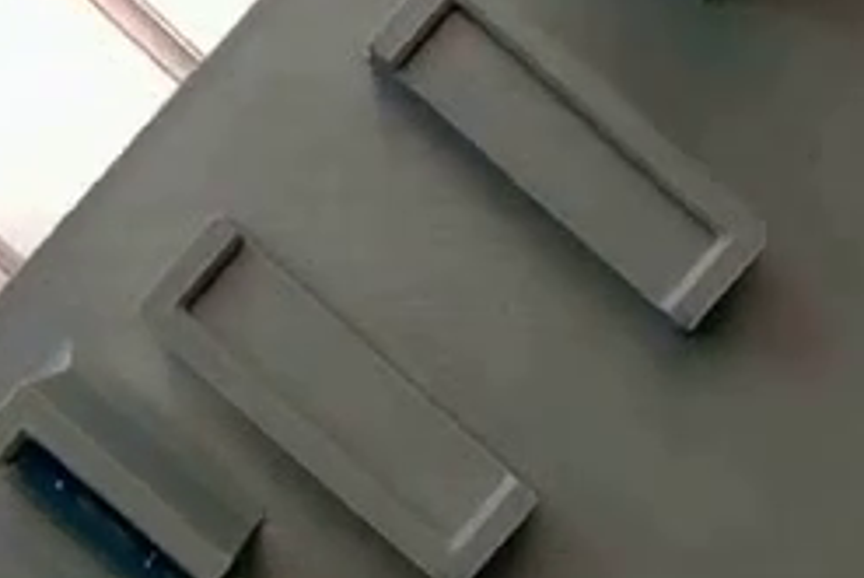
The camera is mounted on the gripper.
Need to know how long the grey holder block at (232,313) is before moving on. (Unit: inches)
about 2.3 in
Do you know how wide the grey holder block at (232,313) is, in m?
about 0.018 m
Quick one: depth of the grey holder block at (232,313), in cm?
about 18.8 cm
